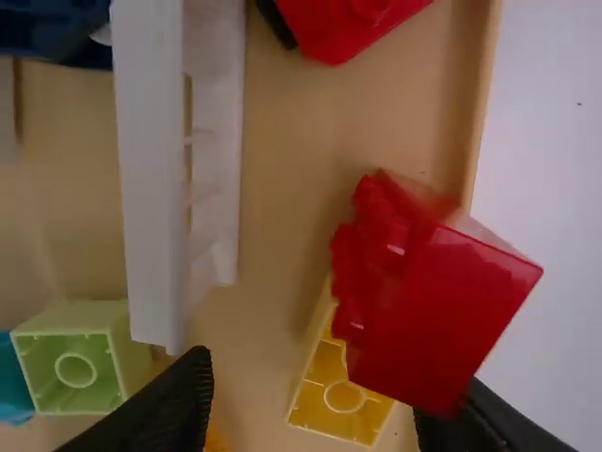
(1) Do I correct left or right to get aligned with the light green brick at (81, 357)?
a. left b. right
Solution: a
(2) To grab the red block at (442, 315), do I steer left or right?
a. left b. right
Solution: b
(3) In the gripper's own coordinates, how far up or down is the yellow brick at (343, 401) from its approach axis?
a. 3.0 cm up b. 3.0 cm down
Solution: b
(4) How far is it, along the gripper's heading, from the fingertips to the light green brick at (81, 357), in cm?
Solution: 1.6 cm.
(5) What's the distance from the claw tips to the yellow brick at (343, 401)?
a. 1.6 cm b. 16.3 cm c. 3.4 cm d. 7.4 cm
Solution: c
